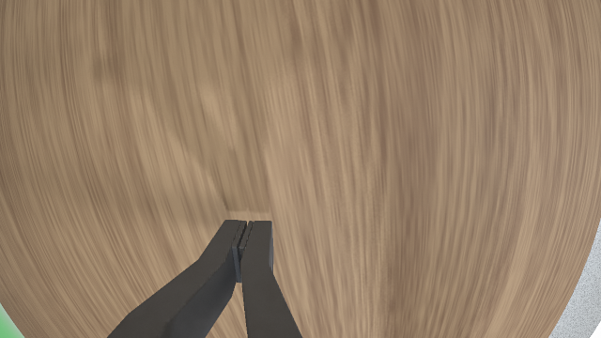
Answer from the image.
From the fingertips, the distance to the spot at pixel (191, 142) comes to 52 millimeters.
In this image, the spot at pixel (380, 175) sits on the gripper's right.
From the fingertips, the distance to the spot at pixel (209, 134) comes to 50 millimeters.
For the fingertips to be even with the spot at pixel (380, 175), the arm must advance 18 millimeters.
